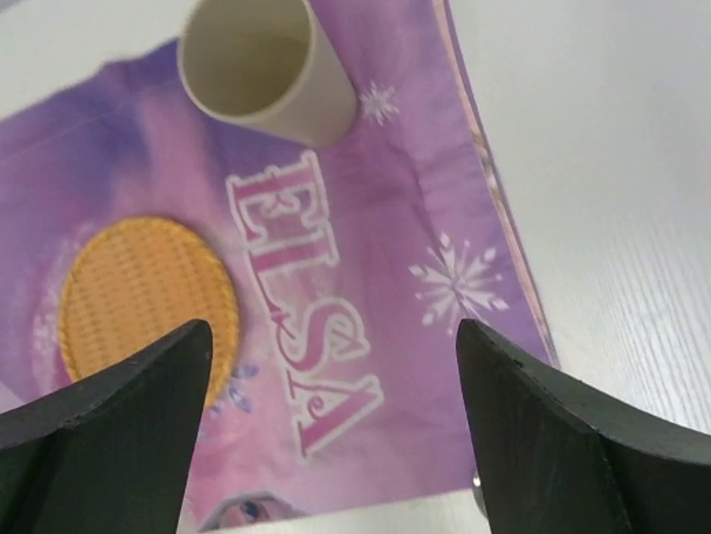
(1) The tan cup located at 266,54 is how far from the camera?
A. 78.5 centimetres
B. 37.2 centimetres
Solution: B
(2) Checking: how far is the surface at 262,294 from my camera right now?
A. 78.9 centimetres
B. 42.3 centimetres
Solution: B
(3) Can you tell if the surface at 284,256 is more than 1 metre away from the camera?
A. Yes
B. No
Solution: B
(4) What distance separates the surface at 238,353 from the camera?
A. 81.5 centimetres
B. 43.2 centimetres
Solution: B
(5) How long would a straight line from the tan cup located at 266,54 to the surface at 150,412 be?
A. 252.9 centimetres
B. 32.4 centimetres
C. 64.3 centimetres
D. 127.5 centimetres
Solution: B
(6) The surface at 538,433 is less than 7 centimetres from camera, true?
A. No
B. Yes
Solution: A
